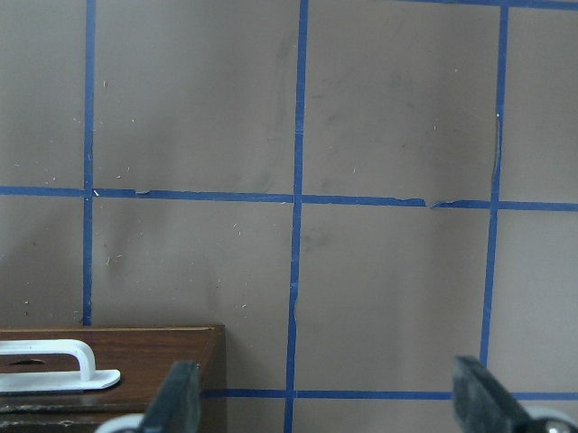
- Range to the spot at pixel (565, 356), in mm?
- approx. 522 mm
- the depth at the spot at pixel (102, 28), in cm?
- approx. 47.5 cm
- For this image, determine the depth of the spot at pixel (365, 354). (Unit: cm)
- approx. 51.2 cm
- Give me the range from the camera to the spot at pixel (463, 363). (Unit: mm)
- approx. 137 mm
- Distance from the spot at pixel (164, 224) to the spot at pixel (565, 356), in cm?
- approx. 52.1 cm
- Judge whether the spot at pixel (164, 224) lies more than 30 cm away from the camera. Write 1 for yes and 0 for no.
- 1
